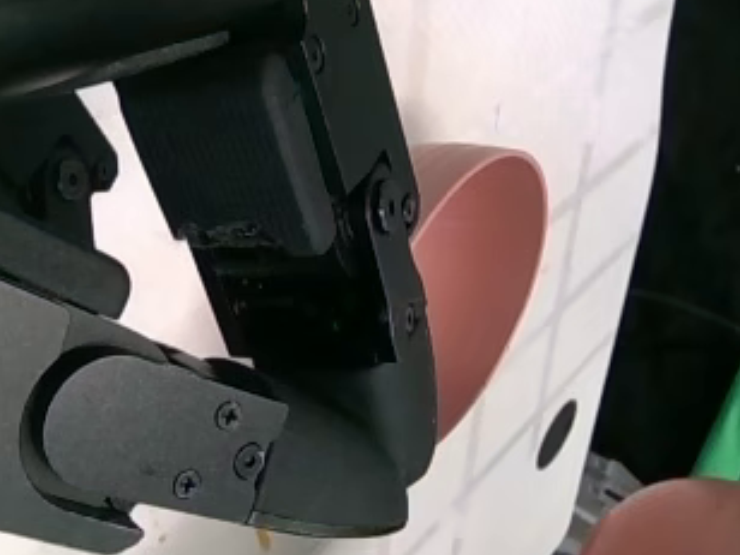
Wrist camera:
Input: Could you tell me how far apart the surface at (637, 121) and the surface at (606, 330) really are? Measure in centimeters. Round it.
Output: 19 cm
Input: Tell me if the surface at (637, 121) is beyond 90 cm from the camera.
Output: no
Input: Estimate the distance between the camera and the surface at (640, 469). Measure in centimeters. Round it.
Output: 114 cm
